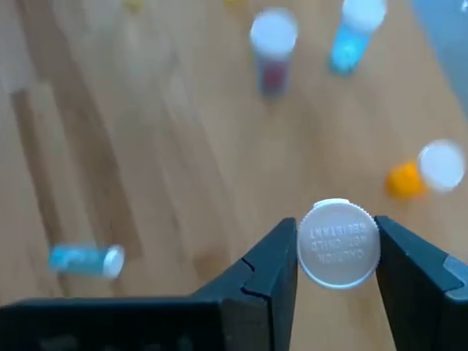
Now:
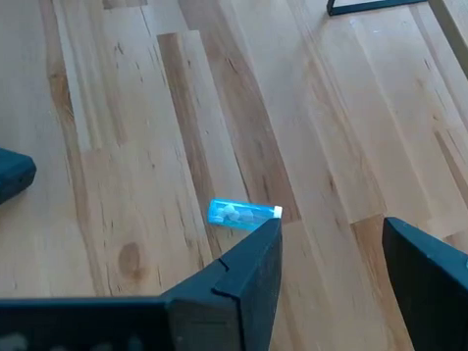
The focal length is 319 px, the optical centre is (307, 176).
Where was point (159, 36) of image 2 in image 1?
[12, 92]
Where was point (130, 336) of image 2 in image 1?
on the gripper
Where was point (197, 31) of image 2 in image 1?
[50, 83]
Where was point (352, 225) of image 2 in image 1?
[193, 261]
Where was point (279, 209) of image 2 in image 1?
[115, 252]
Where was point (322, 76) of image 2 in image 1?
[172, 116]
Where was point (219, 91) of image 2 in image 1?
[70, 142]
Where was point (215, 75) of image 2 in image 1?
[67, 126]
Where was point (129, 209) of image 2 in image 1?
out of view
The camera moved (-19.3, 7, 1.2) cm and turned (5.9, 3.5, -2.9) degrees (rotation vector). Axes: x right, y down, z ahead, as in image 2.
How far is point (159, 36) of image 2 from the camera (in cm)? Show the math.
In image 1: (12, 92)
Lens distortion: small
With the camera's turn undone = (12, 92) rotated by (-5.9, -3.5, 2.9) degrees = (-14, 107)
Parallax in x = -14 - 159 = -173 px
Pixels from centre = -14 - 307 = -321 px
Depth = (focal length · move right - pixels from centre · move ahead) / parallax = (319 · (-19.3) - (-321) · 1.2) / (-173) = (-6156.7 - (-385.2)) / (-173) = -5771.5 / (-173) = 33.4 cm
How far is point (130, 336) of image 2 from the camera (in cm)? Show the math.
In image 1: it moves with the camera, so can't triangulate
Depth ≈ 3.5 cm
